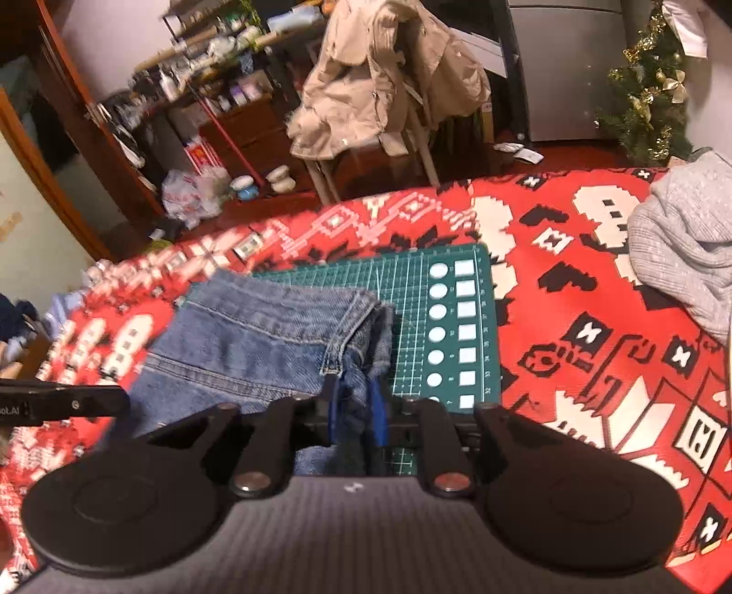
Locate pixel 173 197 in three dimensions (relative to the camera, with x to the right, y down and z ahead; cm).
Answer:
(-111.7, -63.3, 175.2)

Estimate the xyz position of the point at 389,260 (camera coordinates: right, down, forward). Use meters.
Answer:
(0.021, -0.031, 0.248)

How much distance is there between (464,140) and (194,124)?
4.445 feet

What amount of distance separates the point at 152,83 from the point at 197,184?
2.373ft

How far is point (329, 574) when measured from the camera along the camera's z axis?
0.04m

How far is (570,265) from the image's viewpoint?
7.41 inches

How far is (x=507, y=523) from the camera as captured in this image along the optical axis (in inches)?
1.69

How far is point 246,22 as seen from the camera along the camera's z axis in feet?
3.76

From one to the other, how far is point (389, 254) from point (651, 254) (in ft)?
0.61

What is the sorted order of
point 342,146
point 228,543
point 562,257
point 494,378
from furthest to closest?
point 342,146, point 562,257, point 494,378, point 228,543

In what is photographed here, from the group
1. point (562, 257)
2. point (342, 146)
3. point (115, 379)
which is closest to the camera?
point (562, 257)

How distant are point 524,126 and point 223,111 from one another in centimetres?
137.1

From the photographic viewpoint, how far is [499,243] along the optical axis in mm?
222

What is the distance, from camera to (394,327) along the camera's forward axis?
205 mm

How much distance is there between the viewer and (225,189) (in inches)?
66.74

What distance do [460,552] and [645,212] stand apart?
23.4 cm

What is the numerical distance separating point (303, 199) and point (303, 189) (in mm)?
109

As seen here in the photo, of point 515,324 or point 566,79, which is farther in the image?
point 566,79

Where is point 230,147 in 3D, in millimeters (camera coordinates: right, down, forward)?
(-654, -784, 1508)

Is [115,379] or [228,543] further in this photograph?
[115,379]

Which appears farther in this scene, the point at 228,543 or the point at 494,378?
the point at 494,378

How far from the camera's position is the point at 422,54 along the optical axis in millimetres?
620

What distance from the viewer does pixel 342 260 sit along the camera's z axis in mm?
268
